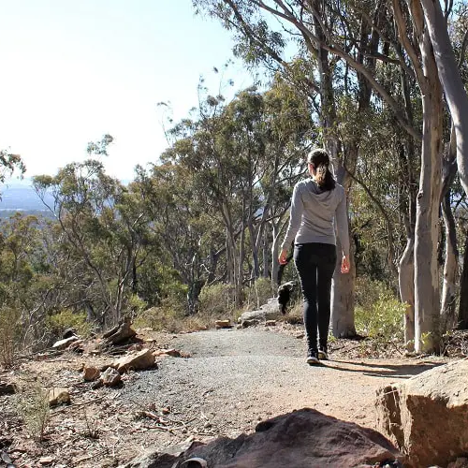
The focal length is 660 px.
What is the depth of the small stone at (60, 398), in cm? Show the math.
Opposite edges: (47, 397), (70, 397)
Physical span ≈ 16.2 cm
Span in the image = 70 - 47 = 23 px
Distance from the camera = focal length · physical span / span in the image = 660 · 16.2 / 23 = 464.9 cm
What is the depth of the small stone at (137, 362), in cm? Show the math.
Opposite edges: (115, 367), (155, 357)
Physical span ≈ 33.2 cm
Span in the image = √((155 - 115)² + (367 - 357)²) = 41 px
Distance from the camera = focal length · physical span / span in the image = 660 · 33.2 / 41 = 534.4 cm
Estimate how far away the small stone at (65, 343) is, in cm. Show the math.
Opposite edges: (51, 348), (78, 336)
Physical span ≈ 33.5 cm
Span in the image = √((78 - 51)² + (348 - 336)²) = 30 px
Distance from the camera = focal length · physical span / span in the image = 660 · 33.5 / 30 = 737.0 cm
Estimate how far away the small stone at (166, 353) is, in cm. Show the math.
Opposite edges: (153, 352), (181, 353)
Physical span ≈ 26.8 cm
Span in the image = √((181 - 153)² + (353 - 352)²) = 28 px
Distance from the camera = focal length · physical span / span in the image = 660 · 26.8 / 28 = 631.7 cm
